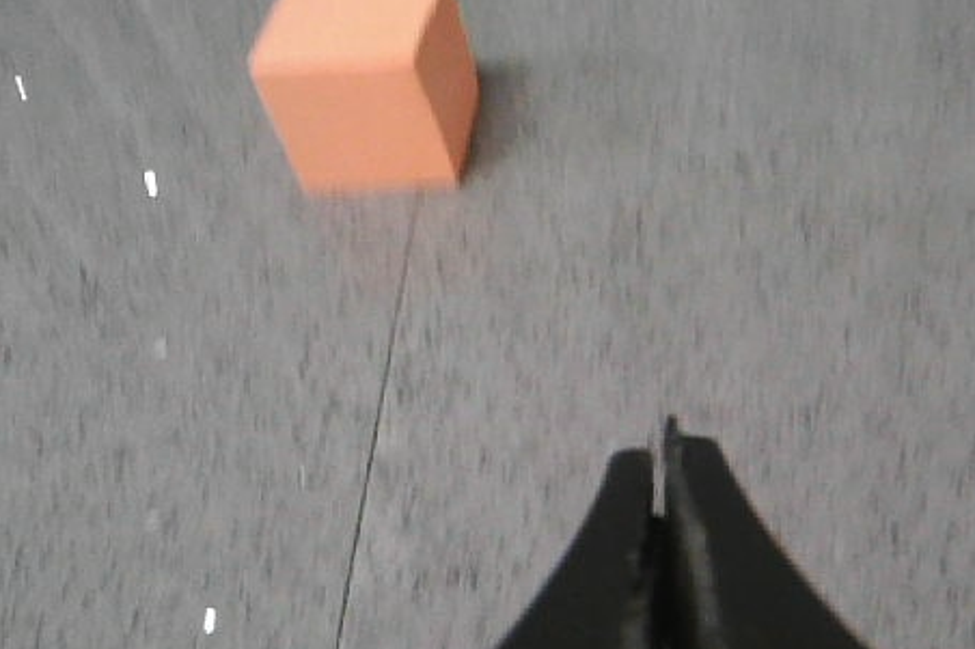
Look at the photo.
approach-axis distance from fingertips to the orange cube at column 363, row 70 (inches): 10.4
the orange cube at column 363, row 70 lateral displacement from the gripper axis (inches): left: 4.0
